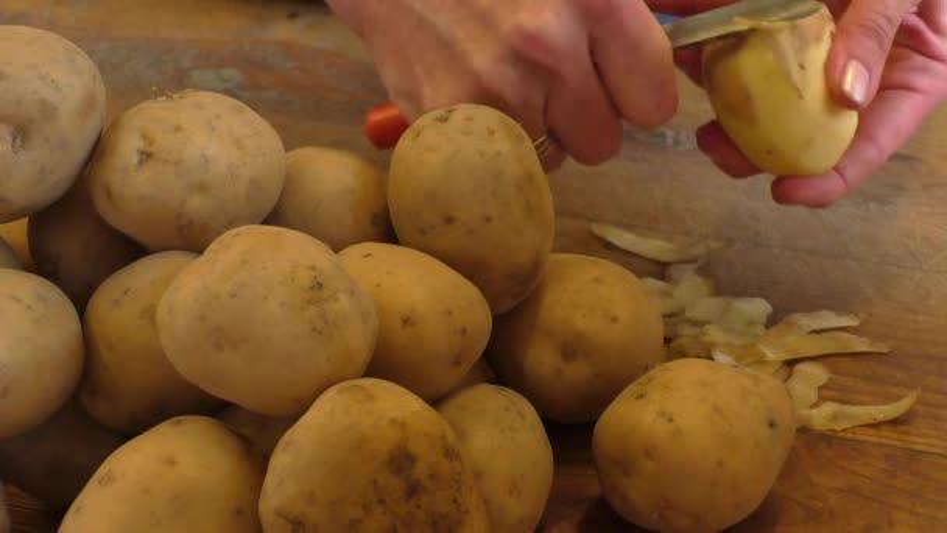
Is the potato near [267, 320] more than 30 centimetres from where the picture was taken? Write 1 for yes and 0 for no.
Answer:
1
At what distance from the camera does point [628, 98] appear?
Answer:
Approximately 75.5 centimetres
At what distance from the camera does point [566, 28] appear?
Answer:
Approximately 73.5 centimetres
Taking 200 centimetres as the threshold, is point [47, 265] beyond it from the camera? Write 1 for yes and 0 for no.
Answer:
0
Tell me the distance from the camera to point [633, 11].
Answer:
Approximately 72.5 centimetres
How long would a straight line from point [628, 98] to the potato near [267, 320] be?
Answer:
Approximately 23.8 centimetres
Calculate the distance from point [633, 11] to point [47, 265].
Answer:
Approximately 27.4 centimetres
